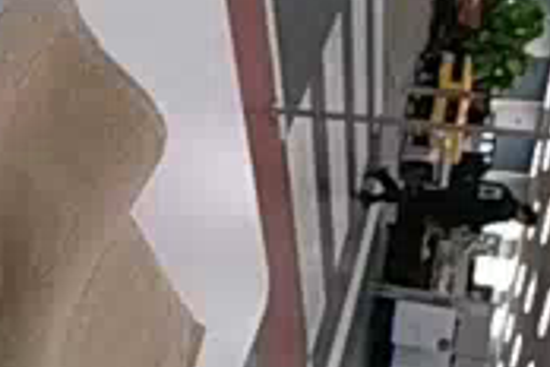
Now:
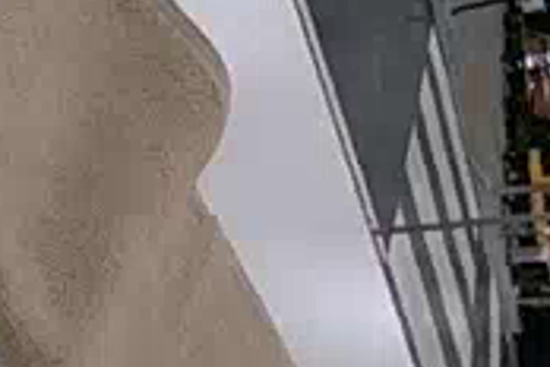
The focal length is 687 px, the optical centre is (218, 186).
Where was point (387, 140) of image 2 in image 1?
[310, 19]
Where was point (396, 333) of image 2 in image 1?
[255, 237]
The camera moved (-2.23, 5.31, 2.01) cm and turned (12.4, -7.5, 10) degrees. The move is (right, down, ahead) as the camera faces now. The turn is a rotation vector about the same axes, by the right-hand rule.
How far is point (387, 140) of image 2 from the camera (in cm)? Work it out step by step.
Same point in image 1: (310, 19)
Lens distortion: small
With the camera's turn undone = (310, 19) rotated by (-12.4, 7.5, -10) degrees = (382, 147)
Disparity in y = 147 - 140 = 7 px, too small to triangulate
Depth by eye: about 437.1 cm
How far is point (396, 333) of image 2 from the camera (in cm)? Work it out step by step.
Same point in image 1: (255, 237)
Lens distortion: small
With the camera's turn undone = (255, 237) rotated by (-12.4, 7.5, -10) degrees = (372, 377)
Disparity in y = 377 - 333 = 44 px
Pixels from centre = 377 - 186 = 191 px
Depth = (focal length * move down - pixels from centre * move ahead) / disparity = (687 * 5.31 - 191 * 2.01) / 44 = (3647.97 - 383.91) / 44 = 3264.06 / 44 = 74.2 cm
